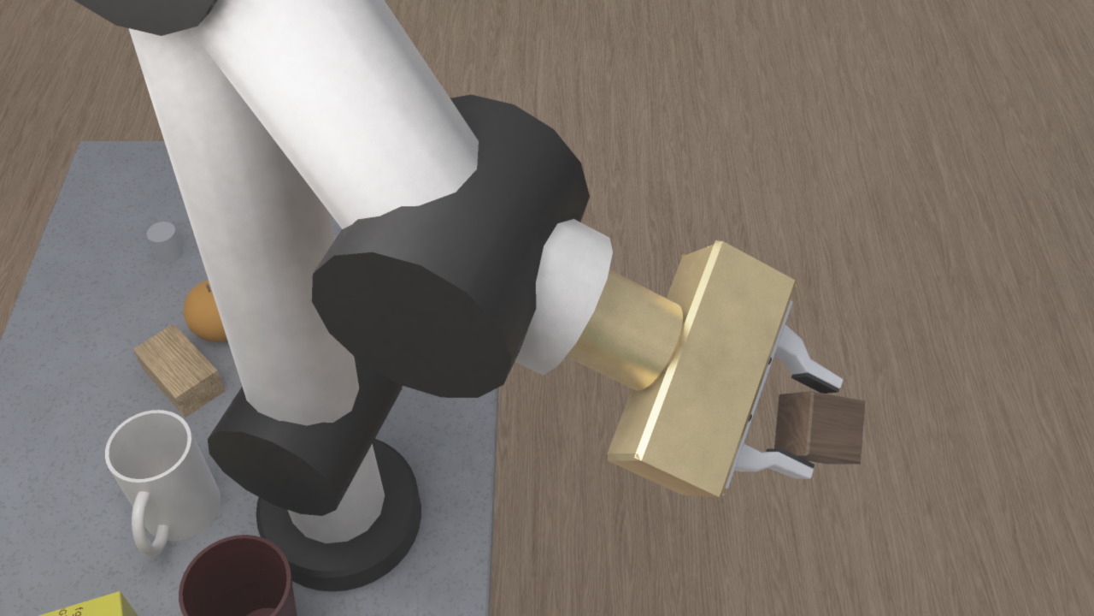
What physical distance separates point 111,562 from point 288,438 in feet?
0.972

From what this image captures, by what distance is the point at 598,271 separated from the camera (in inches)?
21.63

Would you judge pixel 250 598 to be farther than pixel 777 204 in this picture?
No

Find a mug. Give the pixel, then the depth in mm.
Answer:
[170, 493], 905 mm

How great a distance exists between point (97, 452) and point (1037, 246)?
189.9 cm

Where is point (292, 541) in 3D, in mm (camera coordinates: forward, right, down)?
(923, -215, 197)

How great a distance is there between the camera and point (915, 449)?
194.2 cm

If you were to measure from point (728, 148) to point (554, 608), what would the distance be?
114.6cm

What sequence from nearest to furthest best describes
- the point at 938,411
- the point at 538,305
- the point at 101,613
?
the point at 538,305, the point at 101,613, the point at 938,411

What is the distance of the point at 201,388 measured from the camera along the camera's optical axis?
3.393ft

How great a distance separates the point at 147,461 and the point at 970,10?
2439mm

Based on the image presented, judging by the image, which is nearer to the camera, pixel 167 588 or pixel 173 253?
pixel 167 588

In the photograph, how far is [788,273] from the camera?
7.226 ft

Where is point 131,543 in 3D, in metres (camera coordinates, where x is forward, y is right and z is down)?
(0.960, -0.366, 0.207)

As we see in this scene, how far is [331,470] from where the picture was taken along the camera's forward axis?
2.568ft

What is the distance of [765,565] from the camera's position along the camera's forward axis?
5.919ft

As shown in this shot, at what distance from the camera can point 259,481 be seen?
824 mm

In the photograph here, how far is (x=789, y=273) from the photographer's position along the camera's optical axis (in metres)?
2.202
